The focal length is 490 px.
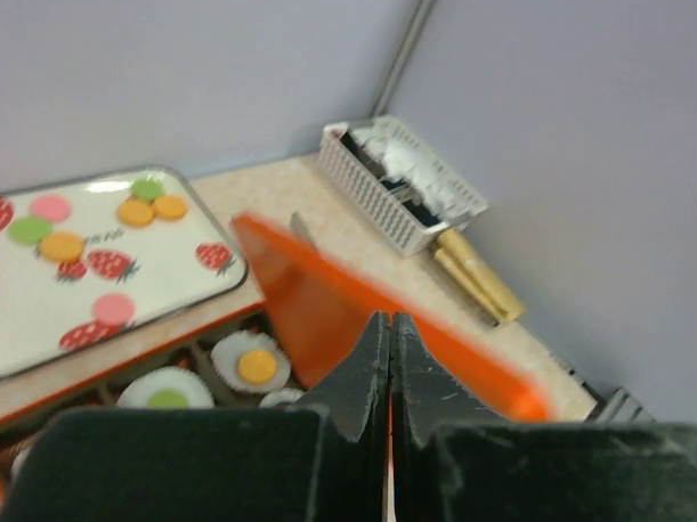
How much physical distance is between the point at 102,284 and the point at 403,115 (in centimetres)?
66.5

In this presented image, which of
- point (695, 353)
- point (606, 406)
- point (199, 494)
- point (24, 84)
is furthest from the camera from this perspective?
point (606, 406)

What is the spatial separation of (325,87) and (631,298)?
0.66 meters

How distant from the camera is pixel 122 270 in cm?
68.4

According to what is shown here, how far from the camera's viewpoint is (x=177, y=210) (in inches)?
30.53

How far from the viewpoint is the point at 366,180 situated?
884 mm

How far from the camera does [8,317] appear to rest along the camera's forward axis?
0.60 meters

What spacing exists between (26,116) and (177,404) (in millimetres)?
395

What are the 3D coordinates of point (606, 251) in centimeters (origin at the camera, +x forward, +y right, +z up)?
(80.9, 44.3, 1.7)

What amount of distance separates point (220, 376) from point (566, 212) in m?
0.63

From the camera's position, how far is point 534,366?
822mm

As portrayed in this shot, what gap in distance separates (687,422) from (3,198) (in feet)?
2.67

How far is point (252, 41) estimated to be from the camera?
74.7cm

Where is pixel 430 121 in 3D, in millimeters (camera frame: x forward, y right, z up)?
(992, 169, 285)

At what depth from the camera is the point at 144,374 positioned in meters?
0.59

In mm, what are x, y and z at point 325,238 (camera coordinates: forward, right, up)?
(857, -37, 38)

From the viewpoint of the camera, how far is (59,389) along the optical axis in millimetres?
567

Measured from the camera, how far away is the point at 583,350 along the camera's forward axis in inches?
35.29

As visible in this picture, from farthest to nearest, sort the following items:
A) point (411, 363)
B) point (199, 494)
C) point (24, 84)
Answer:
point (24, 84), point (411, 363), point (199, 494)

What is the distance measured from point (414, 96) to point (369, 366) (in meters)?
0.98

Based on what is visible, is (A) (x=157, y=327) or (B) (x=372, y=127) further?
(B) (x=372, y=127)

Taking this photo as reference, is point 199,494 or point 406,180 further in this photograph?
point 406,180

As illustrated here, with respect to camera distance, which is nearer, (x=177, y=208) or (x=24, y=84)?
(x=24, y=84)
